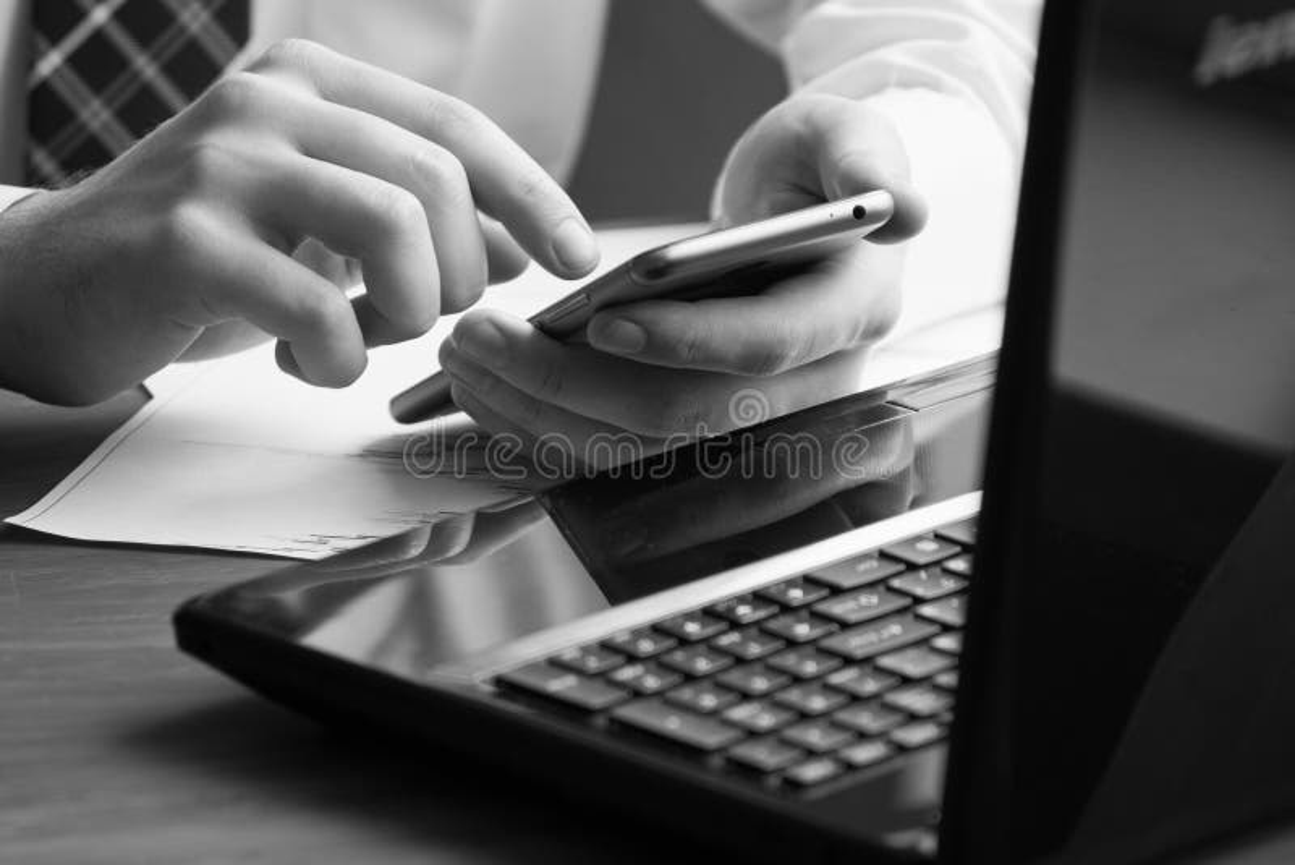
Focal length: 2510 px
### Ranking the keyboard key at [675, 724] and the smartphone at [693, 274] by distance from the camera, which comes out farther? Answer in a sentence.
The smartphone is the farther one.

### Where along the depth axis is the laptop keyboard at [785, 666], counting from the camera? Answer in a sentence.
I'd say 55.8 centimetres.

### Find the distance between the laptop keyboard at [785, 666] and the keyboard key at [675, 724]. Tell me briefly.
Close to 3.2 centimetres.

### camera to pixel [402, 569] longer than camera to pixel [991, 543]?
Yes

